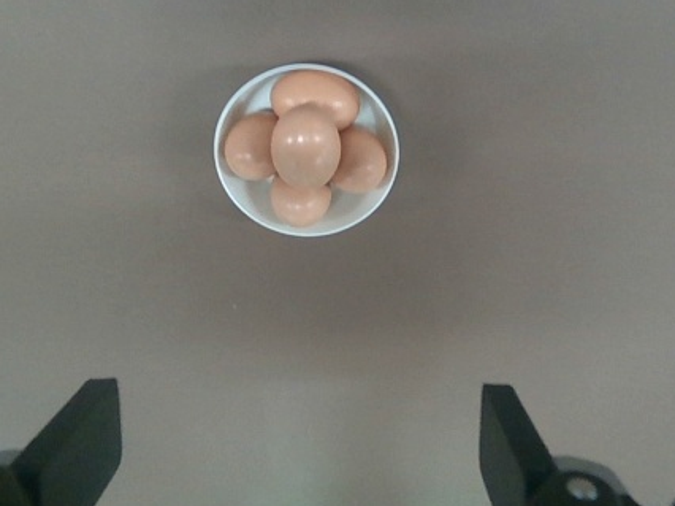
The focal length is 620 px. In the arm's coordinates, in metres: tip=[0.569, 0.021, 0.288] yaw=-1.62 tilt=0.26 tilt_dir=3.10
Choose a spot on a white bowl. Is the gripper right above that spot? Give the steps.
White bowl: at (252, 195)
Spot straight below the gripper: (322, 137)
Error right in the image ≈ -0.050 m
Error up in the image ≈ -0.051 m
Image right, in the arm's axes = (cos(yaw), sin(yaw)) = (cos(-1.62), sin(-1.62)) = (-0.049, -0.999)
Image up, in the arm's axes = (-sin(yaw), cos(yaw)) = (0.999, -0.049)
Move = error right × image right + error up × image up = -0.050 × (-0.049, -0.999) + (-0.051) × (0.999, -0.049) = (-0.048, 0.052) m
New position = tip + move = (0.569, 0.021) + (-0.048, 0.052) = (0.521, 0.073) m
Length of the move = √((-0.048)² + 0.052²) = 0.071 m
Lined up (within 0.02 m)? 0.071 ≥ 0.02, so no
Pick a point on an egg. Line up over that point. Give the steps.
Egg: at (319, 88)
Spot straight below the gripper: (322, 137)
Error right in the image ≈ -0.001 m
Error up in the image ≈ 0.025 m
Image right, in the arm's axes = (cos(yaw), sin(yaw)) = (cos(-1.62), sin(-1.62)) = (-0.049, -0.999)
Image up, in the arm's axes = (-sin(yaw), cos(yaw)) = (0.999, -0.049)
Move = error right × image right + error up × image up = -0.001 × (-0.049, -0.999) + 0.025 × (0.999, -0.049) = (0.025, 0.000) m
New position = tip + move = (0.569, 0.021) + (0.025, 0.000) = (0.594, 0.021) m
Length of the move = √(0.025² + 0.000²) = 0.025 m
Lined up before the move (within 0.02 m)? 0.025 ≥ 0.02, so no
